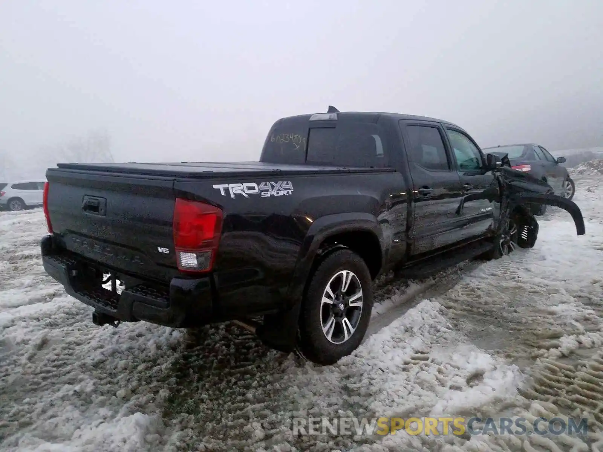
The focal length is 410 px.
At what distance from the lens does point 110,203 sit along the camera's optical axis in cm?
257

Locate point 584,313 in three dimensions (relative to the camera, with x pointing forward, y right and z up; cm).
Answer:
(390, 272, -84)

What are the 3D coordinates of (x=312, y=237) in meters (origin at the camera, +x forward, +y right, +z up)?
(2.72, 0.08, -0.08)

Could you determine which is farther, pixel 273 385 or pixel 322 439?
pixel 273 385

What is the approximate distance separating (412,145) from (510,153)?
733 cm

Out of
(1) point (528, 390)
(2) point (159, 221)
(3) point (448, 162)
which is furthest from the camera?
(3) point (448, 162)

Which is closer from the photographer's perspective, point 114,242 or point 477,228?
point 114,242

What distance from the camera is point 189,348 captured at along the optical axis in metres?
3.39

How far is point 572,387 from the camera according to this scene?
2.77m

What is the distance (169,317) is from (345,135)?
2.60 m

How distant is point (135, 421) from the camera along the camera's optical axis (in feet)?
7.97

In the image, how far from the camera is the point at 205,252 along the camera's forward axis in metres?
2.22

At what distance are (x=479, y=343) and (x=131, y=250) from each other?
113 inches

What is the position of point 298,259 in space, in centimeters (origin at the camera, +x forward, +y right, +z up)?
(266, -2, -22)

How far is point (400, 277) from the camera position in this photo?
12.9 feet

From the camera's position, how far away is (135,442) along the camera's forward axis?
7.55 feet

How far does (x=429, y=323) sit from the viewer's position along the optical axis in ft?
12.5

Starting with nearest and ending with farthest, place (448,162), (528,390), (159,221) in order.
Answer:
(159,221), (528,390), (448,162)

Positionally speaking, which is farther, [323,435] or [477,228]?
[477,228]

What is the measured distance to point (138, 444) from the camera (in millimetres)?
2289

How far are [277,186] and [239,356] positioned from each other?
1530 mm

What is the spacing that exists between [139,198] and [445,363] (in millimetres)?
2490

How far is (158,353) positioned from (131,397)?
601 millimetres
